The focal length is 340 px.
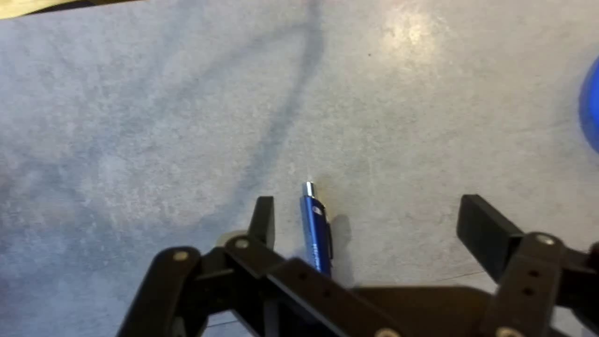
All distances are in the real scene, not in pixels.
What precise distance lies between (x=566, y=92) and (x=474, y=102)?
69mm

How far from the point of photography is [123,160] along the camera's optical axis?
22.5cm

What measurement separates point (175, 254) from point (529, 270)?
10.1 cm

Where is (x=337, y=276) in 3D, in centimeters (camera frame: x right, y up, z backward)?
(2.6, -7.7, -24.7)

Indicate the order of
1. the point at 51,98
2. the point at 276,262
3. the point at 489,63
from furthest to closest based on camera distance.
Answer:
the point at 489,63, the point at 51,98, the point at 276,262

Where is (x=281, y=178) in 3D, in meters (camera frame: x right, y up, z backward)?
(-0.013, -0.005, -0.235)

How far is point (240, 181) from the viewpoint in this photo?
0.765 feet

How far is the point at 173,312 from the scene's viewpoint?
8.5cm

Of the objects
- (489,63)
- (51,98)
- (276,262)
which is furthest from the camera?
(489,63)

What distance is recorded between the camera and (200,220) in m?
0.234

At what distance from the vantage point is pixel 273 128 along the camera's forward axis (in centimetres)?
23.1

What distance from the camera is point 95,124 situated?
22.1 cm

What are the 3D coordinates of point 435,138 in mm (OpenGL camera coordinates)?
(94, 22, -242)

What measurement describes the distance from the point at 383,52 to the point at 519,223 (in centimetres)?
16.1

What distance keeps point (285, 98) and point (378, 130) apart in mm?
68

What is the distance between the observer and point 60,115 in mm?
218

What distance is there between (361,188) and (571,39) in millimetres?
181

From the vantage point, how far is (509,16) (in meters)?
0.237

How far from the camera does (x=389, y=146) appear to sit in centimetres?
24.0

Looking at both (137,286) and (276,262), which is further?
(137,286)

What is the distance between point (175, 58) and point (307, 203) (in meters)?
0.127

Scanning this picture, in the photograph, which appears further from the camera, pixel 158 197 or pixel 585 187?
pixel 585 187
